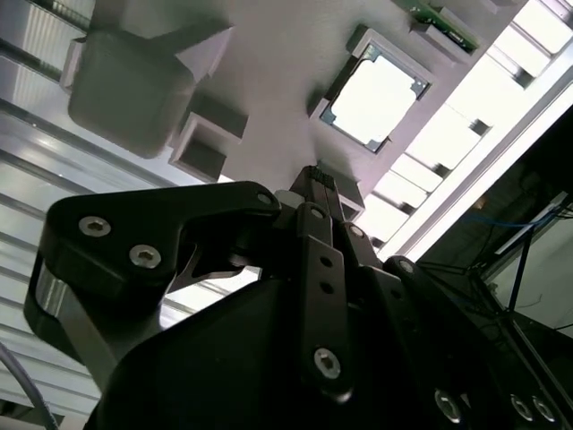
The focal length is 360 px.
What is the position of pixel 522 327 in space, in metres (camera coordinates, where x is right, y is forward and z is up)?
(0.960, 1.419, -0.461)

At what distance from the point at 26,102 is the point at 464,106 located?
0.30 m

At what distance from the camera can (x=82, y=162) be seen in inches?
10.45

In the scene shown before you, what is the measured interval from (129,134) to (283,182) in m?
0.17

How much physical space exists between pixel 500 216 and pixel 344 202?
1.24 meters

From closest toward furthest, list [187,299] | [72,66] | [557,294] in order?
1. [72,66]
2. [187,299]
3. [557,294]

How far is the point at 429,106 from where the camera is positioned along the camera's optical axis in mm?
238

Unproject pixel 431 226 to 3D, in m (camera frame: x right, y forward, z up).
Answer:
(0.122, 0.296, -0.011)

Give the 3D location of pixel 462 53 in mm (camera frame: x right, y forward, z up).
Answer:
(101, 200, 91)

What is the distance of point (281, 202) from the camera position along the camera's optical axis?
5.13 inches

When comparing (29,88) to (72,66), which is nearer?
(72,66)

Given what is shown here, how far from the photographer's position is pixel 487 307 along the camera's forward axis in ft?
3.68

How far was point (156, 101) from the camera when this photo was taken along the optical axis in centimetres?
10.1

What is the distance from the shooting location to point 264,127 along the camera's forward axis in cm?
24.7

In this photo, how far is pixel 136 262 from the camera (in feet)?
0.24

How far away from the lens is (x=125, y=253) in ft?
0.24

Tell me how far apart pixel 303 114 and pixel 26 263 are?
28.2 cm

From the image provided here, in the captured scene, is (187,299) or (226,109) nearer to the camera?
(226,109)

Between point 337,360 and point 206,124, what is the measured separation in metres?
0.17

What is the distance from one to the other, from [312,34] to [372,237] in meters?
0.17

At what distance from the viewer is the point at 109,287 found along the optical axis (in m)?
0.07

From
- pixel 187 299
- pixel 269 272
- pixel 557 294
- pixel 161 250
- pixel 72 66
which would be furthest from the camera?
pixel 557 294

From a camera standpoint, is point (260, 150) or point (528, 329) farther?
point (528, 329)
